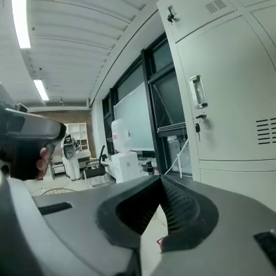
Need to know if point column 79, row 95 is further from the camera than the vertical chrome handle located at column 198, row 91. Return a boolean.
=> True
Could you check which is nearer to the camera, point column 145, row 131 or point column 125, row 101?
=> Point column 145, row 131.
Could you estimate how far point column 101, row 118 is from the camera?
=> 3.83m.
